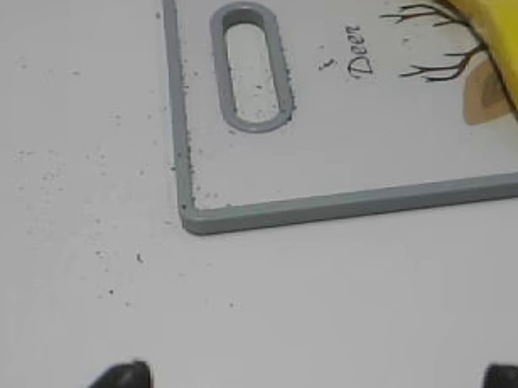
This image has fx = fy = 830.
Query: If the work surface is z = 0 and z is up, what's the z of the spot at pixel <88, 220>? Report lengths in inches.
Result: 0.0 inches.
